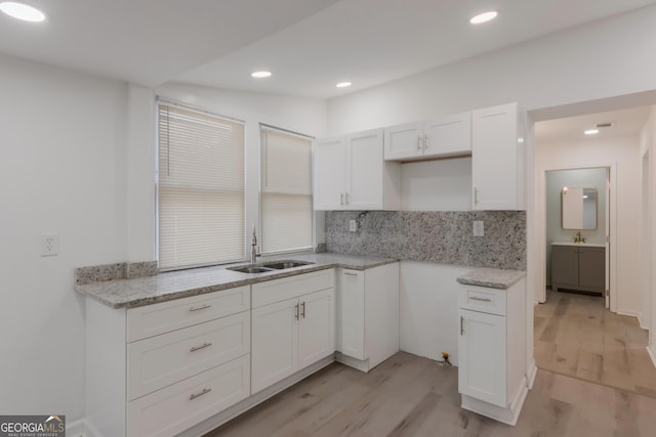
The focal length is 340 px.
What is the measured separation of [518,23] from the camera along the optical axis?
7.54ft

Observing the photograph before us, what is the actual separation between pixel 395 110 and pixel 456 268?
1.63 metres

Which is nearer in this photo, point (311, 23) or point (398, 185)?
point (311, 23)

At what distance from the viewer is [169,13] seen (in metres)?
1.50

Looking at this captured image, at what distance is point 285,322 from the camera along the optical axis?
2594 millimetres

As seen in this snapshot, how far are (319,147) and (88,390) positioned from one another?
2.73 m

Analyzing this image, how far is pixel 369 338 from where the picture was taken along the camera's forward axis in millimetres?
2984

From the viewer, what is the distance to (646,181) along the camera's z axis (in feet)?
13.7

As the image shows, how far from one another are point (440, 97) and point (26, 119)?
3.00 m

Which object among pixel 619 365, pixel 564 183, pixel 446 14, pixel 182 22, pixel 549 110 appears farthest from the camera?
pixel 564 183

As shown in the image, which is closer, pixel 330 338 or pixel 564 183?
pixel 330 338

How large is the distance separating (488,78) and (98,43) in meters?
2.72

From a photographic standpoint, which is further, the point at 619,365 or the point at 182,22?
the point at 619,365

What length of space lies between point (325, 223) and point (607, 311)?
14.0 ft

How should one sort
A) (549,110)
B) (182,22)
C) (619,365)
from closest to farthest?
1. (182,22)
2. (549,110)
3. (619,365)

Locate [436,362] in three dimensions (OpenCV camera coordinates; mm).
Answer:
(989, 1322, 3143)

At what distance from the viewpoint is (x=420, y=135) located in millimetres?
2951

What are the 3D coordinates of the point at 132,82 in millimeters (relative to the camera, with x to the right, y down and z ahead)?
(-1319, -921, 2320)

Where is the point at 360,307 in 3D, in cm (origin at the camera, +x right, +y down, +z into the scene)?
(28, 77, 295)

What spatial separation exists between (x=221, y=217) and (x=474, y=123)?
7.22 ft

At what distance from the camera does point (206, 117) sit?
2.85 meters

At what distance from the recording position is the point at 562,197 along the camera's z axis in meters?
6.32

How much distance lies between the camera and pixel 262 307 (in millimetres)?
2424
